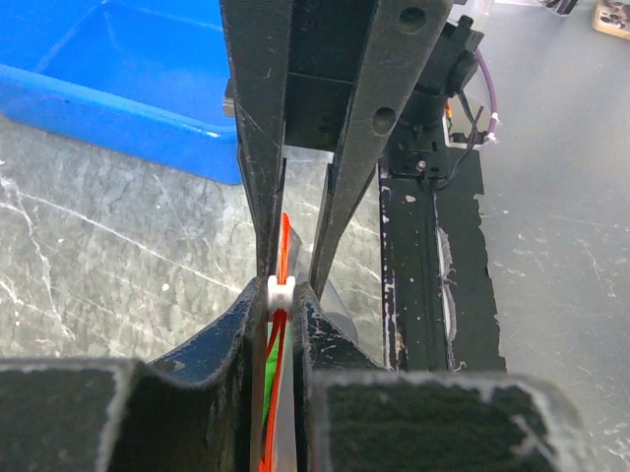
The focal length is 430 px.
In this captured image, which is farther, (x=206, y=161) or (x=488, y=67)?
(x=488, y=67)

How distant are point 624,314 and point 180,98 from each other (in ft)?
1.873

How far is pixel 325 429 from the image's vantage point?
0.103ft

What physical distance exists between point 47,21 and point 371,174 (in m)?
0.587

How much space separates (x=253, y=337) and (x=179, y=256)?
1.232 ft

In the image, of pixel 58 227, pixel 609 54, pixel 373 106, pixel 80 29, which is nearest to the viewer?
pixel 373 106

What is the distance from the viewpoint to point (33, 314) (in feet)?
1.337

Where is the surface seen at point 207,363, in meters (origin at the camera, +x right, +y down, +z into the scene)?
(-0.020, 0.024, 0.078)

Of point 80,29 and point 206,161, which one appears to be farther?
point 80,29

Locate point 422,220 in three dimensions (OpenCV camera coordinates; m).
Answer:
(0.121, -0.017, 0.484)

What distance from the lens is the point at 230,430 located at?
0.049 meters

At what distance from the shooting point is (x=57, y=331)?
15.80 inches

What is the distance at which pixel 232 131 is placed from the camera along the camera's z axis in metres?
0.370

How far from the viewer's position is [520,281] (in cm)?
45.6

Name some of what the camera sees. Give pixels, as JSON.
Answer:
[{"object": "zipper", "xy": [282, 257]}]

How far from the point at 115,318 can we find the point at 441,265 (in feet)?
1.111

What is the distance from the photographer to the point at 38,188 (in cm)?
47.3

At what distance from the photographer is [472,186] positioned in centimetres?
50.7
